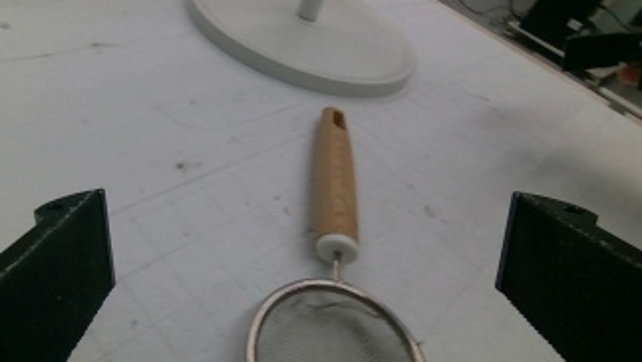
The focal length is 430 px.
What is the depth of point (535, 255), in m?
0.09
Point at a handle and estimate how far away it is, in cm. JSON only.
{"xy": [336, 213], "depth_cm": 20.3}
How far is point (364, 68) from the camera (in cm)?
34.3
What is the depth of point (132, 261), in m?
0.18
